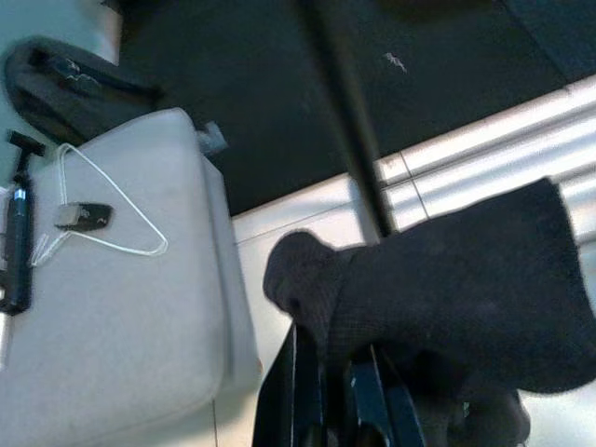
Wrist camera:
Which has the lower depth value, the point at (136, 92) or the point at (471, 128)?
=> The point at (471, 128)
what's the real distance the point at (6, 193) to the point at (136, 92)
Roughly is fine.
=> About 49 cm
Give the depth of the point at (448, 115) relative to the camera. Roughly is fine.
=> About 89 cm
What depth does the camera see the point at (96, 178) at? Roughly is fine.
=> About 72 cm
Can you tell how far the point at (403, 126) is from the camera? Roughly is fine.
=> About 93 cm
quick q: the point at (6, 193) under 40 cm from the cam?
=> No
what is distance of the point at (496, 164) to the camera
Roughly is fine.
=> About 82 cm
